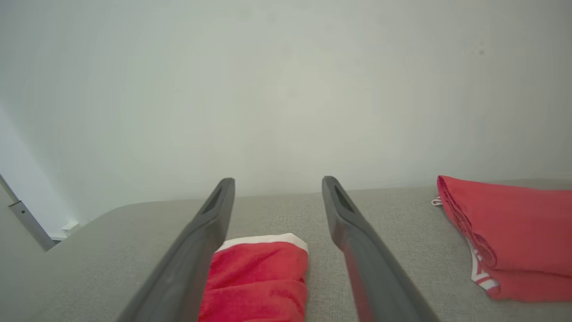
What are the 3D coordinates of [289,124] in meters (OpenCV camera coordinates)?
(0.011, -0.135, 0.554)

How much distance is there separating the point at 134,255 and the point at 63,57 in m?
0.715

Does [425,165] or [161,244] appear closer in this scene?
[161,244]

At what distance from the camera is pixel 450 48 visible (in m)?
0.410

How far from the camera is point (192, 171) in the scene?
693 mm

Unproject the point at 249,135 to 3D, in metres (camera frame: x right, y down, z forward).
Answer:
(-0.098, -0.115, 0.593)

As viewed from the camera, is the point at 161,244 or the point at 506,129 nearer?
the point at 161,244

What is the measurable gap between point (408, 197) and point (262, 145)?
1.228ft

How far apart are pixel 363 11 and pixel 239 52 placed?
11.09 inches

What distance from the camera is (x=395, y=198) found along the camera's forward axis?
0.369 meters

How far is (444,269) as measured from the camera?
0.748 feet

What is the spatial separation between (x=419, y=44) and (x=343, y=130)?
0.223 metres

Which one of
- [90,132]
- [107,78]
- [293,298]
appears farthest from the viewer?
[90,132]

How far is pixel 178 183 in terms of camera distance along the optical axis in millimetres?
728

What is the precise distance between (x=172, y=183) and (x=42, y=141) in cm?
62.5

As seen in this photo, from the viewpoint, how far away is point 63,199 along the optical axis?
0.948 m

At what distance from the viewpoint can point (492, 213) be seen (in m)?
0.243

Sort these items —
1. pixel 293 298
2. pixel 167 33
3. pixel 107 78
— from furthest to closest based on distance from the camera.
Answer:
pixel 107 78
pixel 167 33
pixel 293 298

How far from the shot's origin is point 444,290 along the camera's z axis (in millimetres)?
208

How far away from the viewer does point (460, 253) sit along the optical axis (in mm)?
240

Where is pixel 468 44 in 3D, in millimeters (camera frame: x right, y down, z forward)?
(354, -257, 400)

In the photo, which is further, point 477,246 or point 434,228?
point 434,228

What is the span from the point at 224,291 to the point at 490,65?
0.600 m
